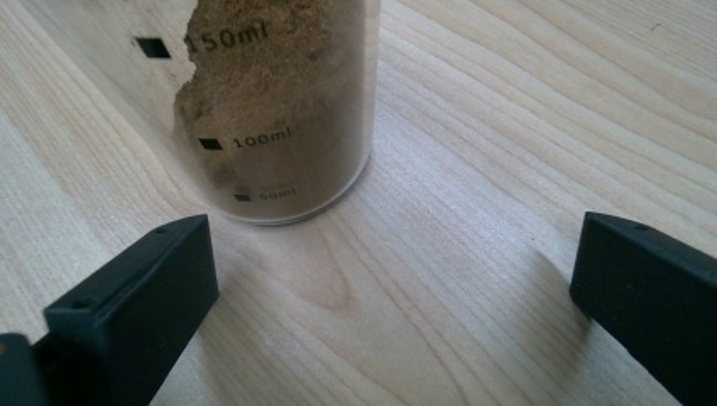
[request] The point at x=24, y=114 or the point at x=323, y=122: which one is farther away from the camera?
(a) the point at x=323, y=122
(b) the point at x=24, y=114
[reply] b
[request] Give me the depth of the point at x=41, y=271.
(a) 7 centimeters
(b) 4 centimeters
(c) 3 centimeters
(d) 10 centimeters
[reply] d
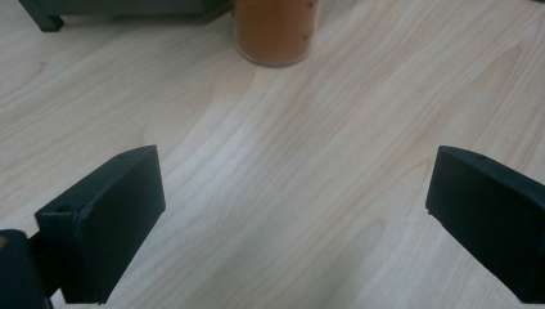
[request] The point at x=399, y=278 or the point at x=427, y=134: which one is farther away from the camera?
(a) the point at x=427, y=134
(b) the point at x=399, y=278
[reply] a
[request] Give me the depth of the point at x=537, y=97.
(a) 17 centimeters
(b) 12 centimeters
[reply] a
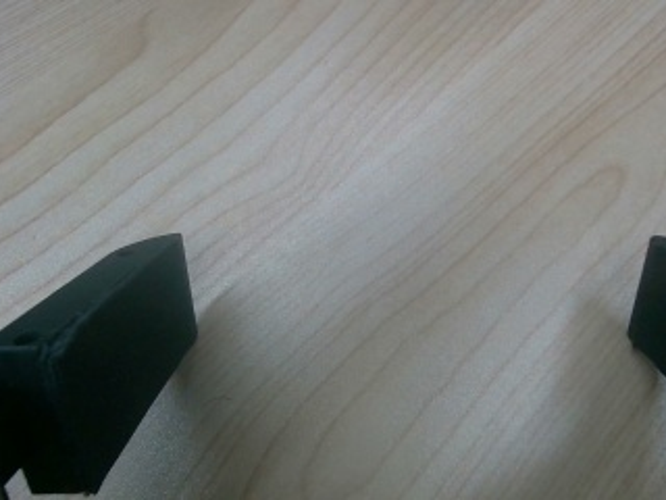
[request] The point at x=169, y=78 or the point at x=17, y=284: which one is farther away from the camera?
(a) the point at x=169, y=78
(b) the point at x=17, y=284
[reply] a
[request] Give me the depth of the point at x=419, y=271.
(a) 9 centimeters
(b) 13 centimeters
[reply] a
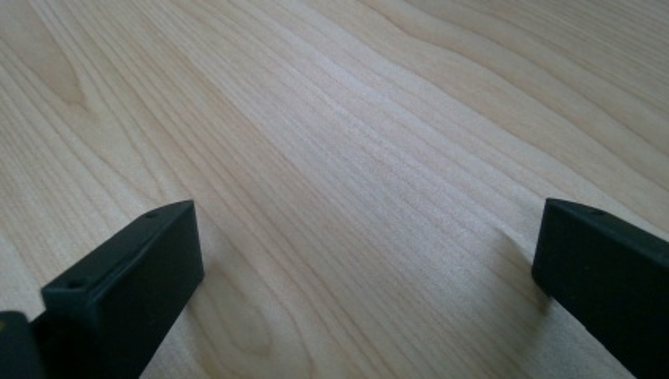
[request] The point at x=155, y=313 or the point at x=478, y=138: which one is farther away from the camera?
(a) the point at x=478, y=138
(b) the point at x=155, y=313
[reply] a
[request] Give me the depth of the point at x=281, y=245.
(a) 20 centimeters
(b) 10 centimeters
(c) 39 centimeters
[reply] b
